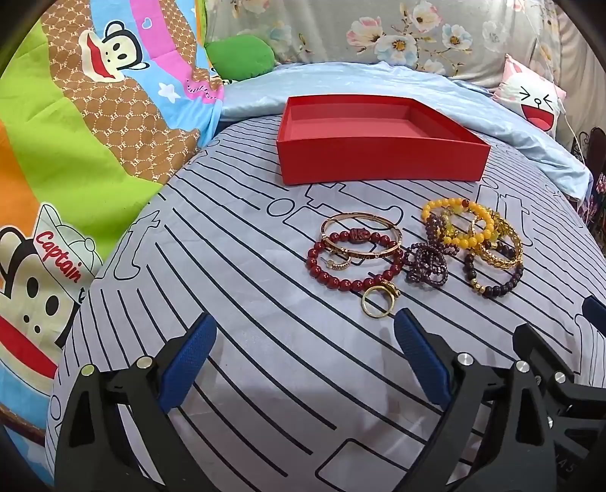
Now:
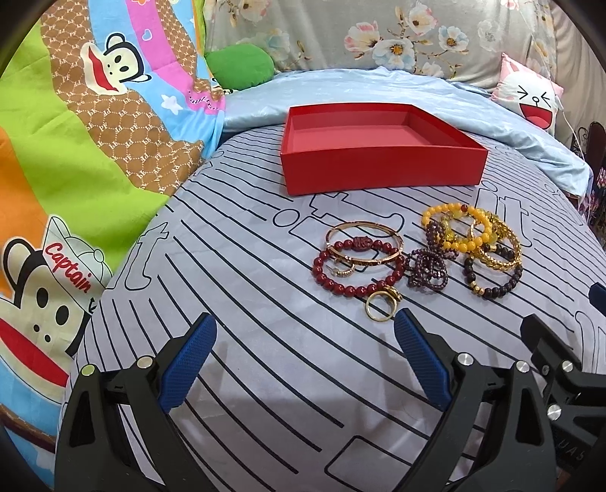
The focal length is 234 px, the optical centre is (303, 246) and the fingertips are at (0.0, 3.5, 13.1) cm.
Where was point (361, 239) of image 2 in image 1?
[358, 231]
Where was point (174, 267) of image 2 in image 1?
[164, 257]
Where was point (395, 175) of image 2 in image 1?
[395, 167]
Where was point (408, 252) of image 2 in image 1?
[407, 246]
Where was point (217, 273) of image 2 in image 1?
[207, 263]
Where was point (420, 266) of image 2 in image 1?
[419, 260]
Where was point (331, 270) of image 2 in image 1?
[326, 262]
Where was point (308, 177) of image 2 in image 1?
[305, 166]
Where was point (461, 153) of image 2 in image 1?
[462, 147]
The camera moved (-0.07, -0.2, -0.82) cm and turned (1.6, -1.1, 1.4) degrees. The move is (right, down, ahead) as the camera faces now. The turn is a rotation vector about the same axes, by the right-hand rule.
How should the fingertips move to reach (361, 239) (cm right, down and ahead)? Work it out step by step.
Same point in image 1: (358, 231)
Lens distortion: small
Without the rotation = (358, 231) rotated by (-1.6, 1.1, -1.4) degrees = (362, 236)
Shift in y = 236 − 239 = -3 px, too small to triangulate
Estimated depth ≈ 18.2 cm
Right of the camera ≈ 4.7 cm
Down from the camera ≈ -0.5 cm
From the fingertips = (right, down, depth) − fingertips = (4.7, -0.5, 18.2) − (0.0, 3.5, 13.1) = (4.7, -4.0, 5.1) cm
Between the fingers? no
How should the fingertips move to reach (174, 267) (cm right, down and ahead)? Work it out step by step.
Same point in image 1: (164, 257)
Lens distortion: too large to triangulate
Estimated depth ≈ 18.8 cm
Right of the camera ≈ -11.7 cm
Down from the camera ≈ 2.0 cm
From the fingertips = (right, down, depth) − fingertips = (-11.7, 2.0, 18.8) − (0.0, 3.5, 13.1) = (-11.7, -1.5, 5.7) cm
Between the fingers? no
